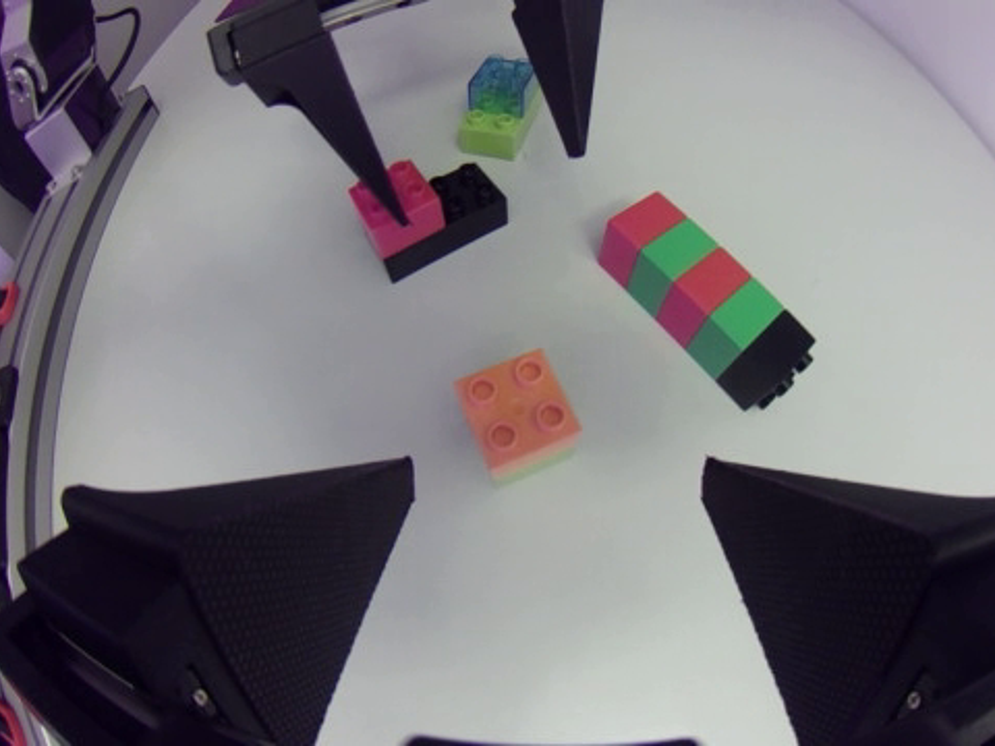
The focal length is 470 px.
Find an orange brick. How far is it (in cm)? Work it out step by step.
Location: (519, 411)
Endpoints: (473, 432), (564, 393)
Apparent size = sqrt((564 - 473)^2 + (432 - 393)^2) = 99 px
True size: about 3.1 cm
Depth = focal length * true size / apparent size = 470 * 3.1 / 99 = 14.7 cm
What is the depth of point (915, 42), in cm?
40.3
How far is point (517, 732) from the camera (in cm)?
13.0
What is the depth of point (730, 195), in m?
0.246
